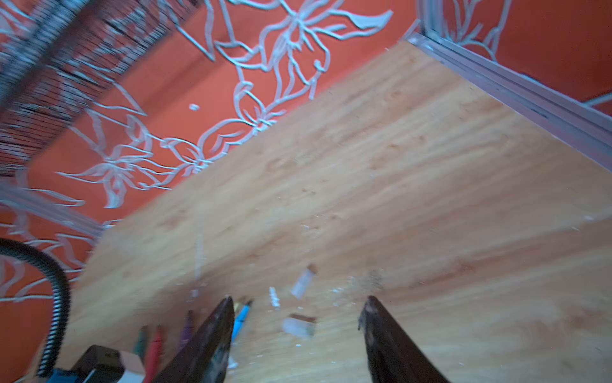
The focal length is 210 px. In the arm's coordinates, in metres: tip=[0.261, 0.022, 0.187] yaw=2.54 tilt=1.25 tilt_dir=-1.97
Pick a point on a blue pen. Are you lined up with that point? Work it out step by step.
Blue pen: at (241, 317)
Going straight down, the gripper lands at: (390, 350)
Gap right in the picture ≈ -0.187 m
Gap up in the picture ≈ 0.046 m
Picture right, in the arm's axes = (cos(yaw), sin(yaw)) = (cos(2.54), sin(2.54)) = (-0.824, 0.566)
Picture up, in the arm's axes = (-sin(yaw), cos(yaw)) = (-0.566, -0.824)
Move = gap right × picture right + gap up × picture up = -0.187 × (-0.824, 0.566) + 0.046 × (-0.566, -0.824) = (0.128, -0.144) m
Target = tip + move = (0.261, 0.022) + (0.128, -0.144) = (0.389, -0.122) m
Length of the move = √(0.128² + (-0.144)²) = 0.193 m
Lined up (within 0.02 m)? 0.193 ≥ 0.02, so no
